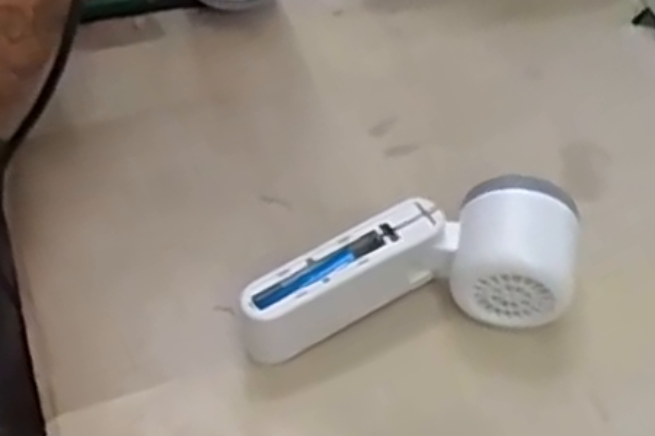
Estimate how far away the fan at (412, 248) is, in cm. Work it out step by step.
Edge pixels: (241, 294), (578, 248)
Real size ≈ 16.2 cm
Size in pixels = √((578 − 241)² + (294 − 248)²) = 340 px
Focal length ≈ 960 px
Distance = focal length × real size ÷ size in pixels = 960 × 16.2 ÷ 340 = 45.7 cm
